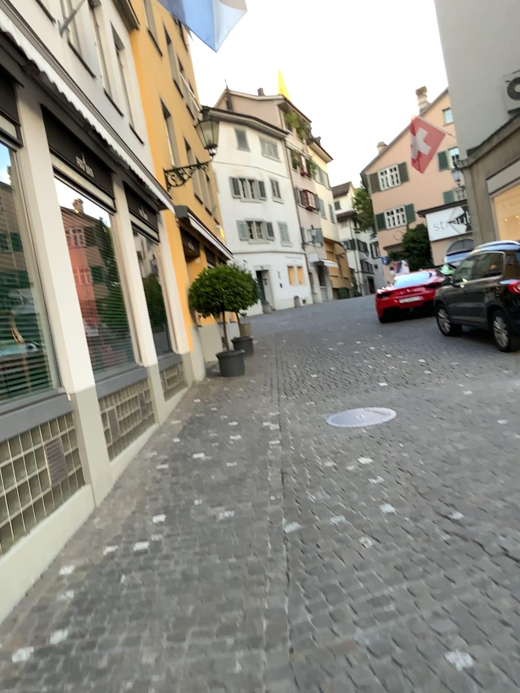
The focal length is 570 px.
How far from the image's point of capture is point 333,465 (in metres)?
4.59

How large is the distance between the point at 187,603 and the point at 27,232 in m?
3.07

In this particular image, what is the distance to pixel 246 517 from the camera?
383cm

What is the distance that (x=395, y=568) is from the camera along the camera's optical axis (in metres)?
2.87

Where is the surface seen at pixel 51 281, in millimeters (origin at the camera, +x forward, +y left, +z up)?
(4539, 1644, 455)

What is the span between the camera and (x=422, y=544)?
3.08 metres

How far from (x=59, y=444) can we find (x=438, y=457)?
2814 millimetres

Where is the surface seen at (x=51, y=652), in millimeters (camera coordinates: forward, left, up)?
(2561, 927, -1403)

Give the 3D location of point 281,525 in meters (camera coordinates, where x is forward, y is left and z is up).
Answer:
(3.61, -0.14, -1.17)

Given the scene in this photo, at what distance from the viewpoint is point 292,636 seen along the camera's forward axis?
245 cm

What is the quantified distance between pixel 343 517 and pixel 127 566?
134 centimetres

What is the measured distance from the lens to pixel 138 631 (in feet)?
8.73

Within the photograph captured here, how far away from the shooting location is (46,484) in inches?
150

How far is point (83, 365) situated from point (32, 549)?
5.36 ft

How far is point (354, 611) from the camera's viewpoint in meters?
2.55

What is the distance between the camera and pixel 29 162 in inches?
176

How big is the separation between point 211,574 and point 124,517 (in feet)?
4.20
